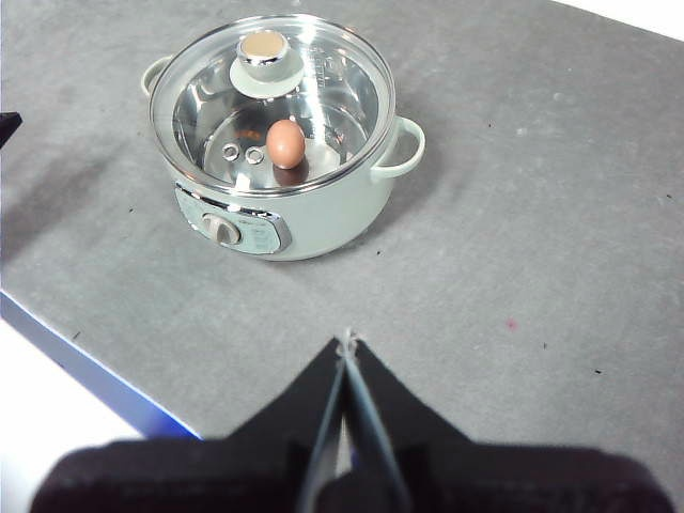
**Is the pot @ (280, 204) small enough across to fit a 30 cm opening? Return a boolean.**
true

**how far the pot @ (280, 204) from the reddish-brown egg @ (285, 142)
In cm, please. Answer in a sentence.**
As the crow flies, the pot @ (280, 204) to the reddish-brown egg @ (285, 142) is 10.0 cm.

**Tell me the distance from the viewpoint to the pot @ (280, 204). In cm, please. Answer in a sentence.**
The depth of the pot @ (280, 204) is 42.6 cm.

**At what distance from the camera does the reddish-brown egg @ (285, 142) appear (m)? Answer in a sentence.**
In camera coordinates, the reddish-brown egg @ (285, 142) has a depth of 0.496 m.

